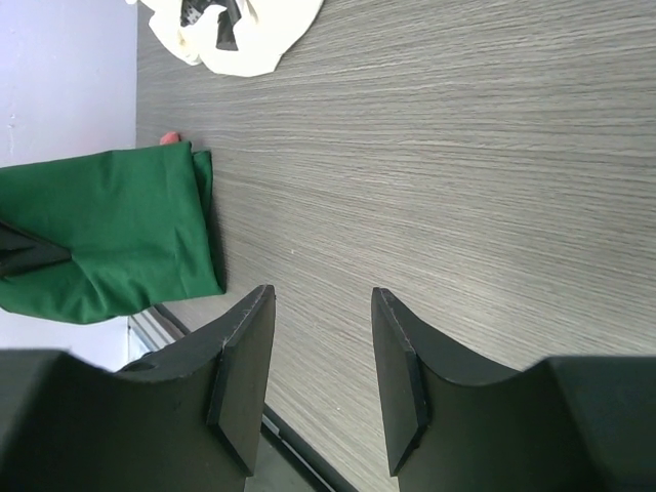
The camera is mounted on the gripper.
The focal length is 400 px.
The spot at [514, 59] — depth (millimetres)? 215
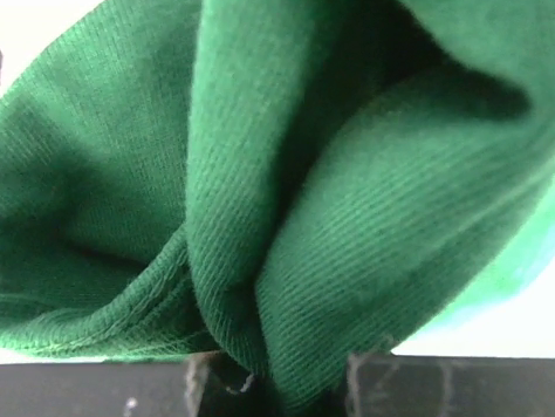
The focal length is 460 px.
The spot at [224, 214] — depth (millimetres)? 97
